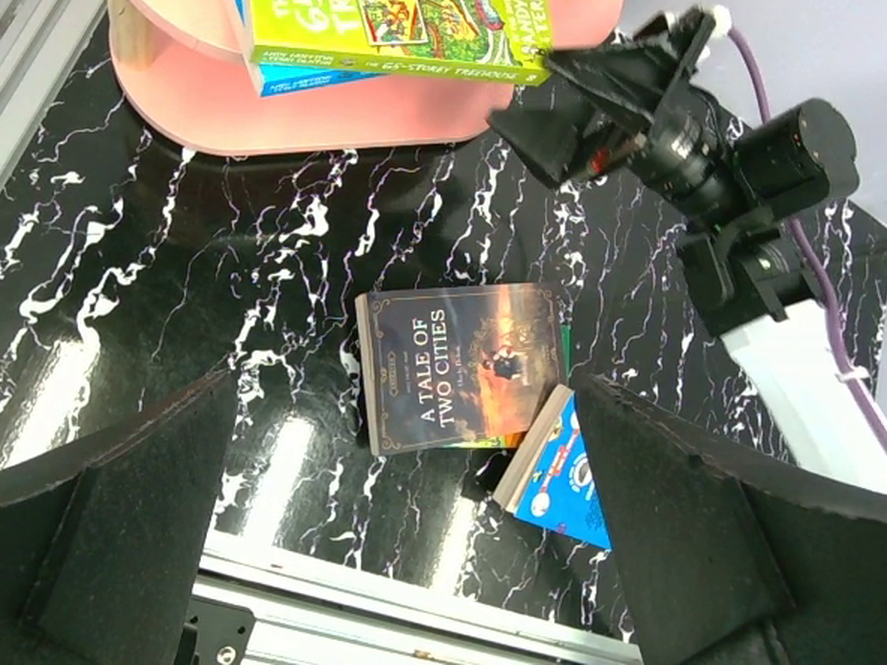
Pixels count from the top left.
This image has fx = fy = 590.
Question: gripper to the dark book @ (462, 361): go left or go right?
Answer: right

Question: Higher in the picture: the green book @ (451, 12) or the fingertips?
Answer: the green book @ (451, 12)

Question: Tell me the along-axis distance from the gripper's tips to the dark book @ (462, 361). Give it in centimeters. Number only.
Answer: 24.0

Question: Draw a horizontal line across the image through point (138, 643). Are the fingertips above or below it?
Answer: above

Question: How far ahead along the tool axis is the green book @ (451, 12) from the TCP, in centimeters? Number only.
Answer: 29.0

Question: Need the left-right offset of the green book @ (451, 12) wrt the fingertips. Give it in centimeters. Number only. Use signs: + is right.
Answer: 2.0

